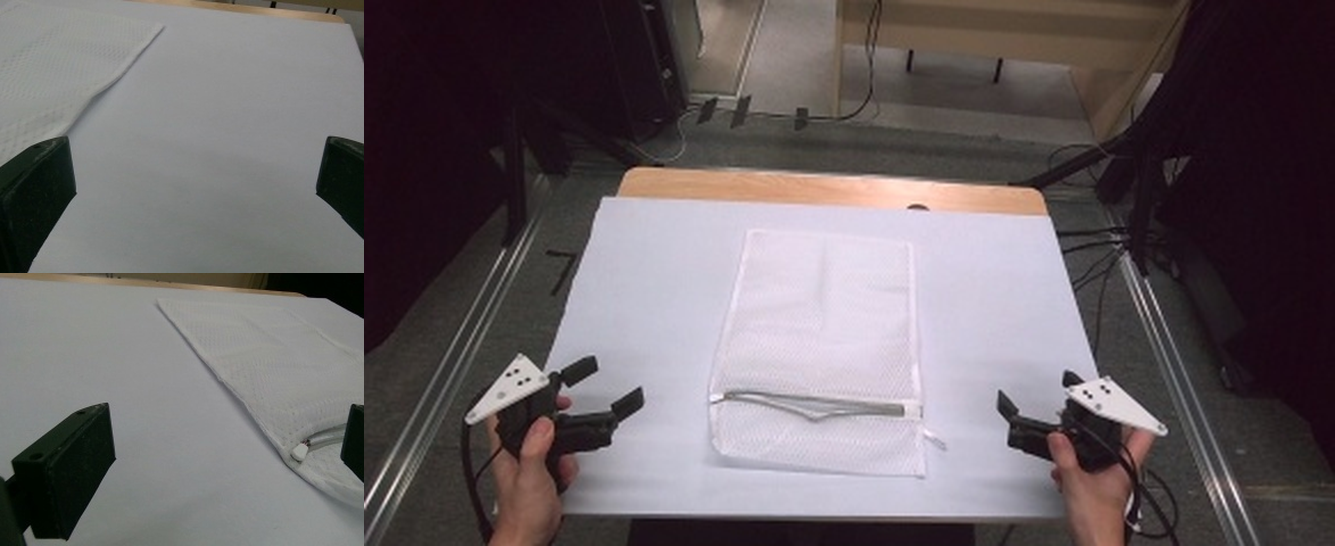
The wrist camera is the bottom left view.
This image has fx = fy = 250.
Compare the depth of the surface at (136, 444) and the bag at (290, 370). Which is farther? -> the bag at (290, 370)
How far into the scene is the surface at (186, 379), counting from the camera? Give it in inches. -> 10.3 in
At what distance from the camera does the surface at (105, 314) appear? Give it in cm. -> 33.4 cm
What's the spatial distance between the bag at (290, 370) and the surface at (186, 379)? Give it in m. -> 0.146 m
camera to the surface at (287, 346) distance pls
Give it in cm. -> 36.2 cm
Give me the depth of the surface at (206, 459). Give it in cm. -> 19.2 cm
